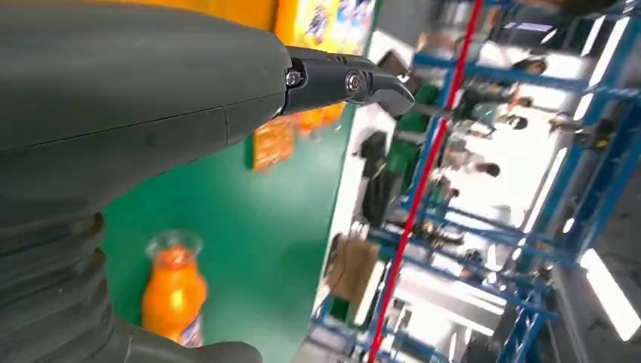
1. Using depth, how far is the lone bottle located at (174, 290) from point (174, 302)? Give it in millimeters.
15mm
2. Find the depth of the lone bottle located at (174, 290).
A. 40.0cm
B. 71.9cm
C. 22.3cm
A
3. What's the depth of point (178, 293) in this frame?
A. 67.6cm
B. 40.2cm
B
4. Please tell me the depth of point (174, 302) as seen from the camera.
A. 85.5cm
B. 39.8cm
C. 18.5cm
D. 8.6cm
B
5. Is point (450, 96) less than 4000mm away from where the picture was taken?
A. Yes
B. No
A
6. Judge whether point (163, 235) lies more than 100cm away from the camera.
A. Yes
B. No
B
